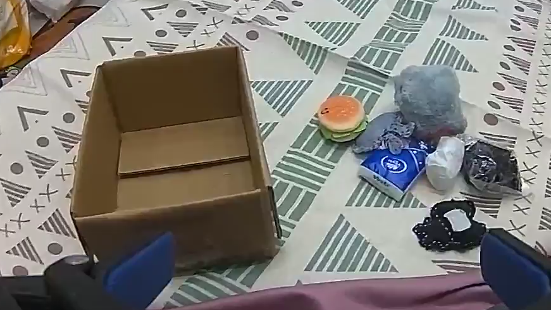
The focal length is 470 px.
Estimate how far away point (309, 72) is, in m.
0.577
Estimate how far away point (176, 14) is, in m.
0.635
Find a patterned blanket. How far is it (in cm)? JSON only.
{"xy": [335, 2], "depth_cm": 69.6}
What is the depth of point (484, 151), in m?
0.460
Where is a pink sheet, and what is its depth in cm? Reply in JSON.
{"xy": [335, 309], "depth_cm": 34.7}
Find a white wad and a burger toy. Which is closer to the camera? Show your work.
White wad: pixel (444, 162), depth ≈ 44.0 cm
Burger toy: pixel (343, 117), depth ≈ 48.4 cm
Comparison: 44.0 < 48.4
Closer to the camera: white wad
